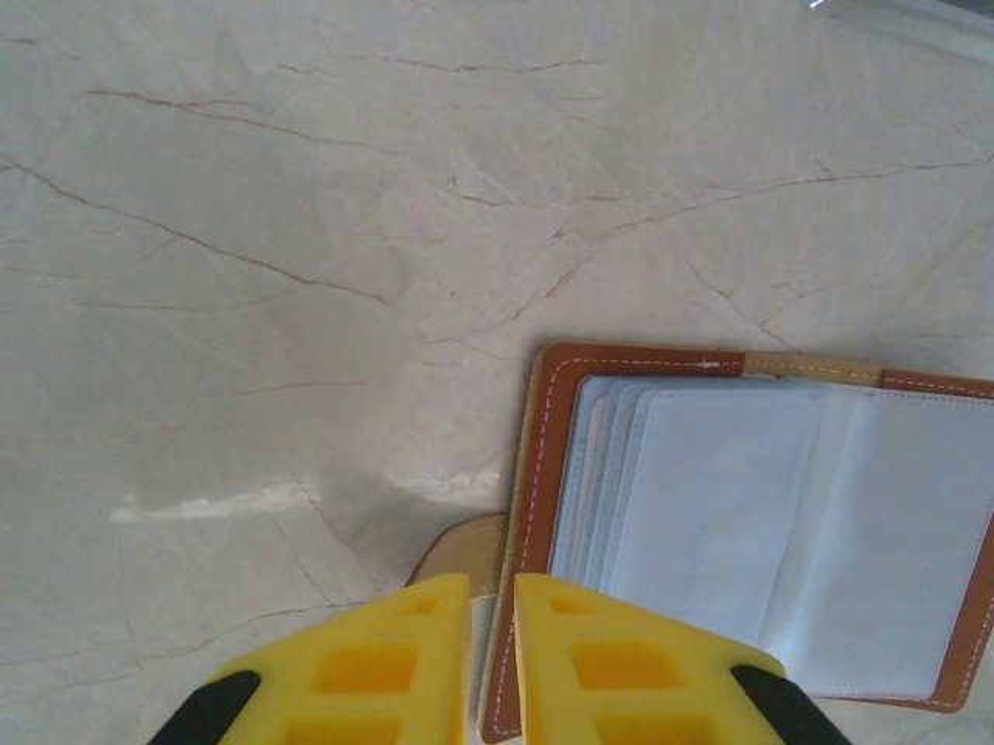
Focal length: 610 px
**Can you confirm the jaws are lined up with the card holder near column 746, row 544 to within 2 inches?**
Nope

**Along the gripper's pointing direction, would the card holder near column 746, row 544 lie beyond a 2.8 inches advance?**
Nope

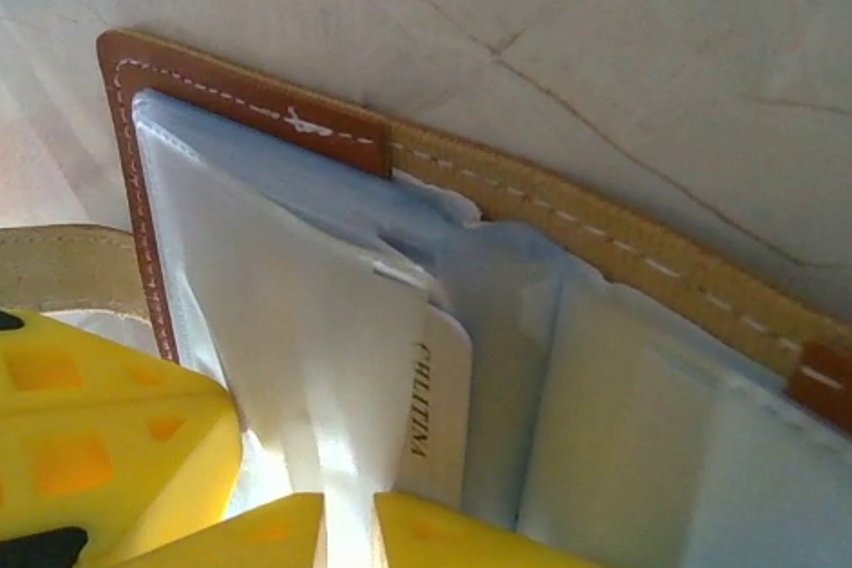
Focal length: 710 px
**Along the gripper's pointing direction, would the card holder near column 255, row 114 lie beyond a 1.5 inches advance?**
Nope

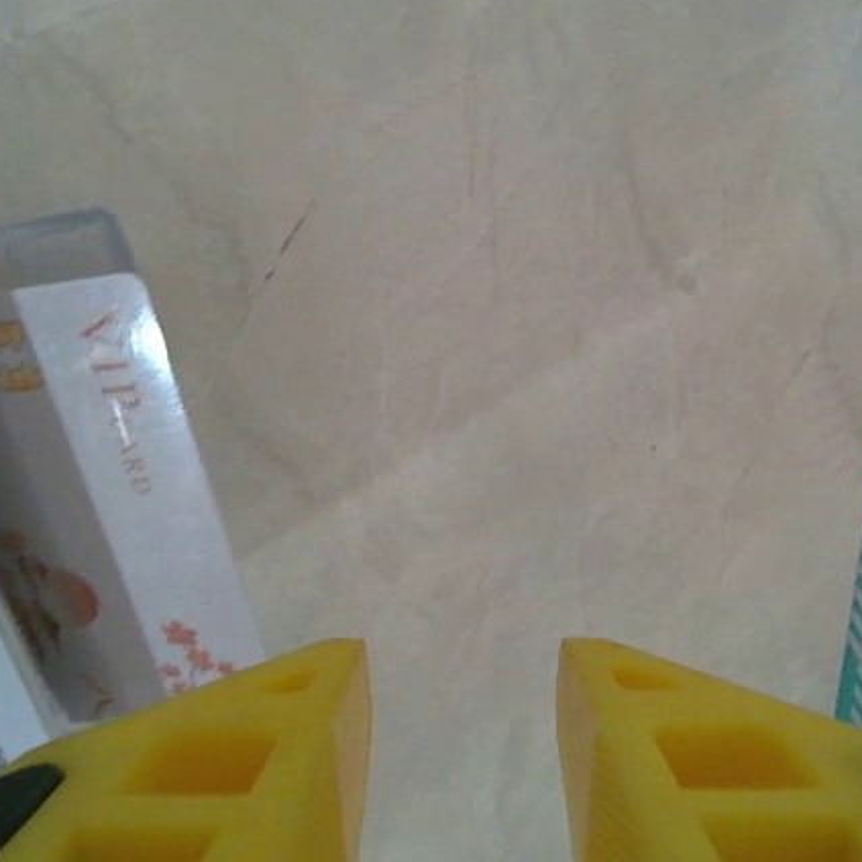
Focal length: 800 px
**Along the gripper's pointing direction, would the credit cards near column 117, row 479 lie beyond a 3.9 inches advance?**
Nope

